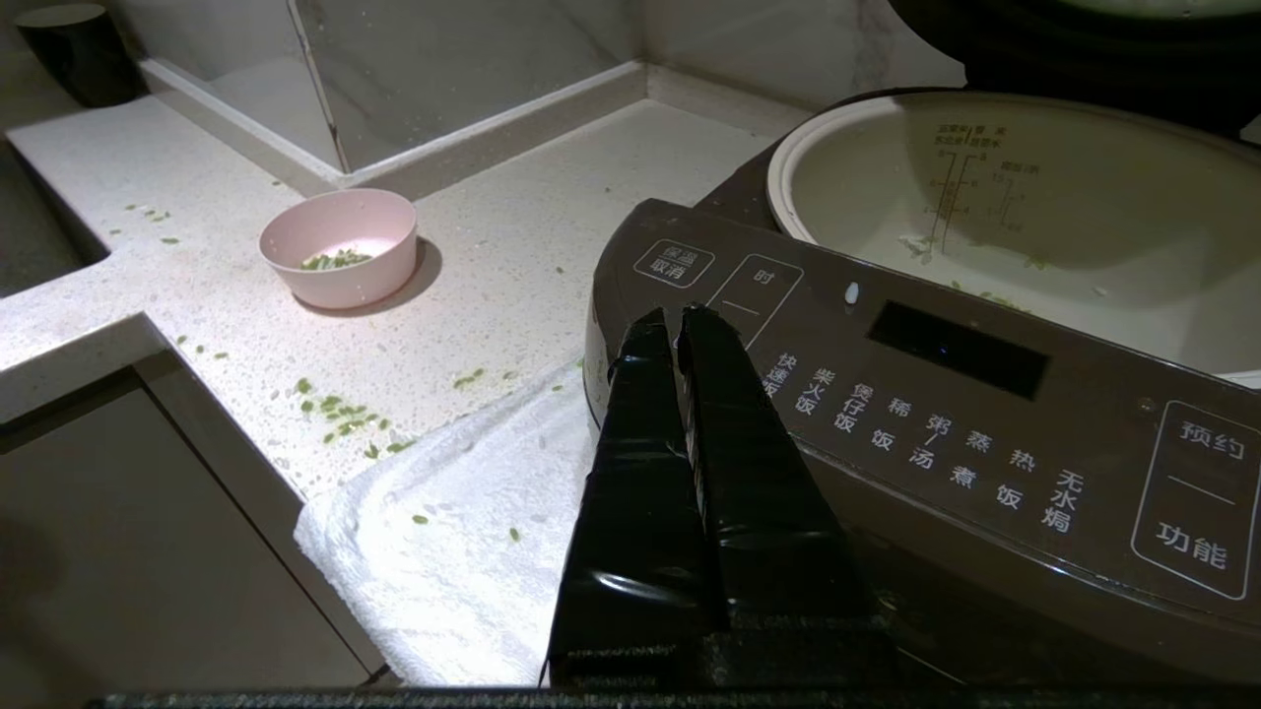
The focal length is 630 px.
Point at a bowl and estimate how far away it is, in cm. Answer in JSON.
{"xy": [361, 220], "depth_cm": 54.9}
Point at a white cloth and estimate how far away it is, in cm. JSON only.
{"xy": [444, 587], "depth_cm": 32.3}
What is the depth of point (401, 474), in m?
0.375
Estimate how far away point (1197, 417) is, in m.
0.147
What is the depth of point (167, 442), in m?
0.581
